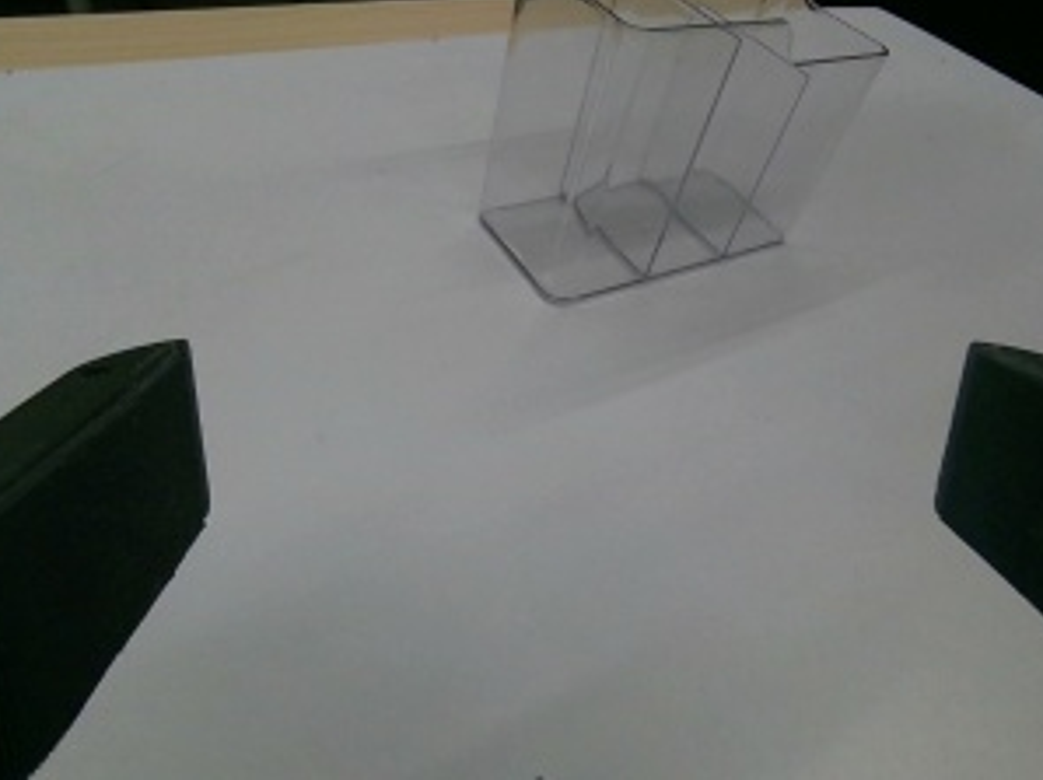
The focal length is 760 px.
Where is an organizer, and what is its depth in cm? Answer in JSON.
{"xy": [684, 85], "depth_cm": 22.8}
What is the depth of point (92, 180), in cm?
27.8
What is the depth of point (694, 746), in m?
0.175
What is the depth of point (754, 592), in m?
0.206
